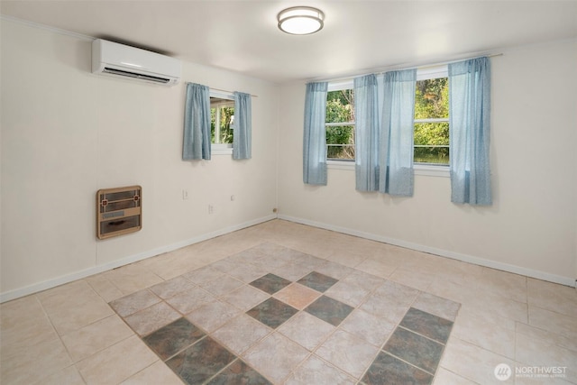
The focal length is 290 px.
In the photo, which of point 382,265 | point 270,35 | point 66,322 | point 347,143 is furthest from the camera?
point 347,143

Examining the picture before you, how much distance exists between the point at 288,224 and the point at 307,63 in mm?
2610

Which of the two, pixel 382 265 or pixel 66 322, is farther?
pixel 382 265

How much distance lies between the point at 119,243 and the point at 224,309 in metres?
1.65

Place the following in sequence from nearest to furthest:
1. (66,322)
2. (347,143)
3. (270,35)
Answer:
(66,322) < (270,35) < (347,143)

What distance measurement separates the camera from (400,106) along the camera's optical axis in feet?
12.7

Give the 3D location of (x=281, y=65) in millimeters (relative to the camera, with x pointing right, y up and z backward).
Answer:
(-91, 1708, -3961)

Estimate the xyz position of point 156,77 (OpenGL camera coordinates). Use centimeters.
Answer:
(-147, 128, -329)

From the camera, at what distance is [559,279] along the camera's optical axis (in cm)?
304

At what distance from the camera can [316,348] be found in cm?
202

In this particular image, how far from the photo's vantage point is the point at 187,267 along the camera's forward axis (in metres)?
3.33

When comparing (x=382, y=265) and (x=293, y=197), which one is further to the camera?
(x=293, y=197)

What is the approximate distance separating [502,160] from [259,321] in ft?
10.1

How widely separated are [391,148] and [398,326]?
2438 mm

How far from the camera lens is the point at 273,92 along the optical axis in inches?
203

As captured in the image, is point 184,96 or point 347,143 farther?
point 347,143

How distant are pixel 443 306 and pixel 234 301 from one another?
1.83 meters

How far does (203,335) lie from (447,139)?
355 cm

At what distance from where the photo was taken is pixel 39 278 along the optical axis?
275 cm

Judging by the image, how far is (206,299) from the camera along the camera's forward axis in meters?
2.62

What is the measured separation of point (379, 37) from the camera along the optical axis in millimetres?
2896

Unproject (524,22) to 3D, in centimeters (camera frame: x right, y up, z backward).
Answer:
(201, 145, -252)

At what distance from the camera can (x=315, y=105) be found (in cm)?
472
